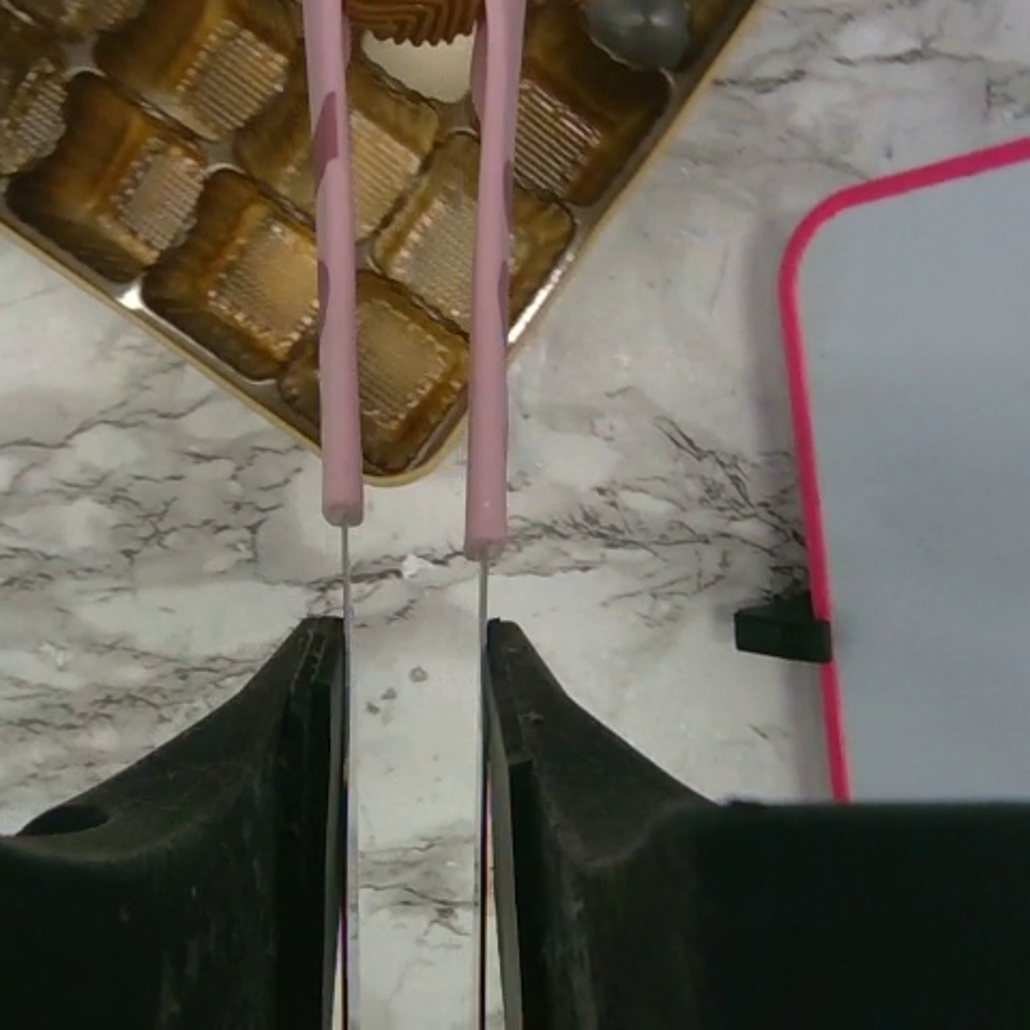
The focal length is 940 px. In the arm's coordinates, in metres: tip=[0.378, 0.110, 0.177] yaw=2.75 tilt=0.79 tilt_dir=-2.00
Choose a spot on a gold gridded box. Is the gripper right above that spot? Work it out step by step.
Gold gridded box: pixel (101, 116)
Where the gripper would land: (421, 539)
Error right in the picture ≈ -0.087 m
Error up in the picture ≈ 0.123 m
Picture right, in the arm's axes = (cos(yaw), sin(yaw)) = (cos(2.75), sin(2.75)) = (-0.924, 0.382)
Picture up, in the arm's axes = (-sin(yaw), cos(yaw)) = (-0.382, -0.924)
Move = error right * picture right + error up * picture up = -0.087 * (-0.924, 0.382) + 0.123 * (-0.382, -0.924) = (0.033, -0.147) m
Target = tip + move = (0.378, 0.110) + (0.033, -0.147) = (0.411, -0.037) m
Length of the move = sqrt(0.033^2 + (-0.147)^2) = 0.151 m
Lined up (within 0.02 m)? 0.151 >= 0.02, so no
